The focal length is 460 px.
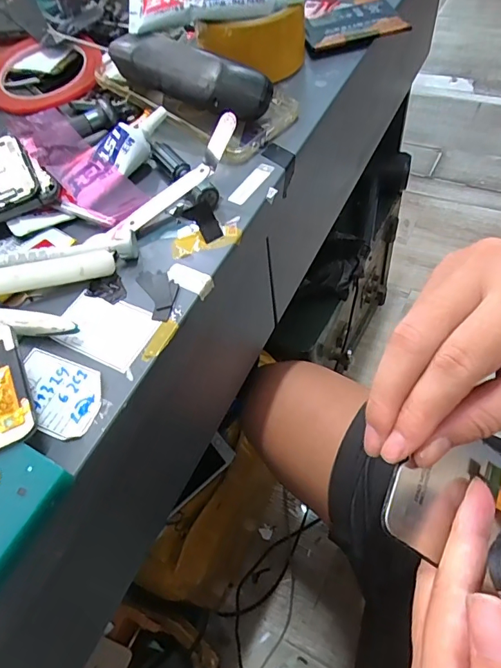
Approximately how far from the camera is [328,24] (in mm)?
430

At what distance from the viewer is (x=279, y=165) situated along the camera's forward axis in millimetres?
335

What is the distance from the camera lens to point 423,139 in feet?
4.96

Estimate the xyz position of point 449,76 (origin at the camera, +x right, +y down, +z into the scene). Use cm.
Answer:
(78.2, -101.2, 179.2)

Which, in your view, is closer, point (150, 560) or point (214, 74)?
point (214, 74)

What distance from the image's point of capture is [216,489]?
630 mm

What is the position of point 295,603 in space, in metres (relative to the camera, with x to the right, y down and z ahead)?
(0.079, 0.474, 0.803)

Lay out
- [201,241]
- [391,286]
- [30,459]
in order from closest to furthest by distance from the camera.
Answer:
[30,459], [201,241], [391,286]

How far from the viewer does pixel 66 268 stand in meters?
0.28

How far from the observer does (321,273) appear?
2.368 ft

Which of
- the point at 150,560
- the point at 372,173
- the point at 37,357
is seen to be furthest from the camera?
the point at 372,173

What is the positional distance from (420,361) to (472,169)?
4.805 ft

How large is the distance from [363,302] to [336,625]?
1.975 feet

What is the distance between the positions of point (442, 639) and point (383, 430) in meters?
0.08

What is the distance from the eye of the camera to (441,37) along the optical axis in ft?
6.71

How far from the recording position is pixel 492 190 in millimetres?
1352

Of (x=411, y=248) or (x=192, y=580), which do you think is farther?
(x=411, y=248)

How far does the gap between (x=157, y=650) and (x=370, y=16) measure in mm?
854

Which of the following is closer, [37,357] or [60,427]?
[60,427]

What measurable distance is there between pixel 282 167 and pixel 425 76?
1866 mm

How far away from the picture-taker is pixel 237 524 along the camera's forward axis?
869mm

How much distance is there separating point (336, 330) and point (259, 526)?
16.14 inches

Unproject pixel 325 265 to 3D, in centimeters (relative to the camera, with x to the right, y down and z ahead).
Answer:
(11.9, -10.9, 72.7)
